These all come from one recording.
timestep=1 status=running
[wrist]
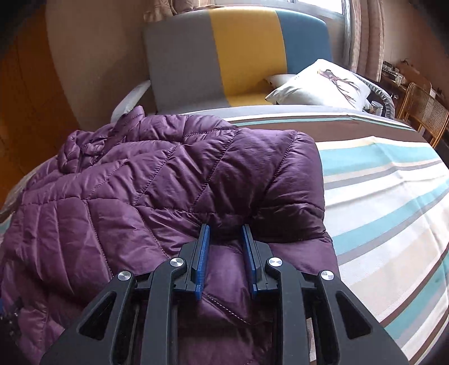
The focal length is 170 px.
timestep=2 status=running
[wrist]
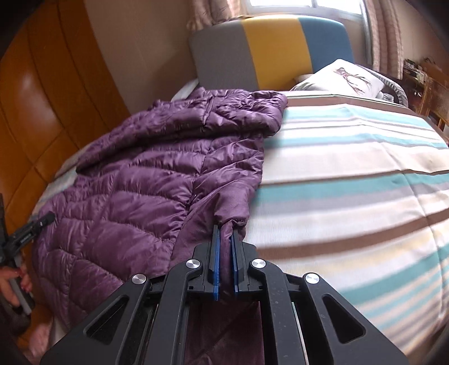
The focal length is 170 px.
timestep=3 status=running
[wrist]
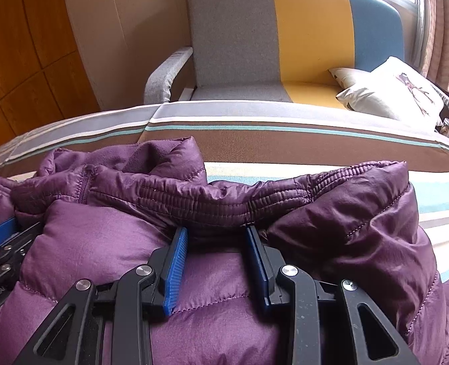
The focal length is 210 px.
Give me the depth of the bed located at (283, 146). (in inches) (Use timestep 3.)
8.1 inches
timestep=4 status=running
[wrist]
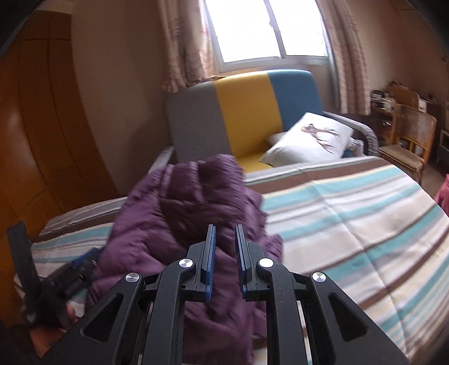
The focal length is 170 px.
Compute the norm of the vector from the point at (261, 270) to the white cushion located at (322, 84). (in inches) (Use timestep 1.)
26.4 inches
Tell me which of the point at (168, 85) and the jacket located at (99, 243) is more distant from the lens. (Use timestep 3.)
the point at (168, 85)
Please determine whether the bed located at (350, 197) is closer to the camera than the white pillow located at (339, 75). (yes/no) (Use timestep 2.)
yes
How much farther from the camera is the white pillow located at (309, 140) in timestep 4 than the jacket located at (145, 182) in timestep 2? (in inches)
19.5 inches
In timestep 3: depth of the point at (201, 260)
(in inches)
4.3 inches
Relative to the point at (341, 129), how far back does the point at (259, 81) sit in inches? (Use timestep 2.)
27.5 inches
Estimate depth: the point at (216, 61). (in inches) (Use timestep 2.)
35.2 inches
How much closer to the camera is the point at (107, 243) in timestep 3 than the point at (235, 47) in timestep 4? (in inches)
40.0 inches
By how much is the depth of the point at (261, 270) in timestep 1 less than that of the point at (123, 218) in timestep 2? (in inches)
4.2 inches
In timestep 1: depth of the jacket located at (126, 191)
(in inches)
5.2 inches
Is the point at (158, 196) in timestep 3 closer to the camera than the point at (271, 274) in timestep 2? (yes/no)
no
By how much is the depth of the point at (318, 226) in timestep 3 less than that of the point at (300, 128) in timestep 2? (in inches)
6.7 inches
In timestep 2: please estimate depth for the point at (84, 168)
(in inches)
12.9 inches
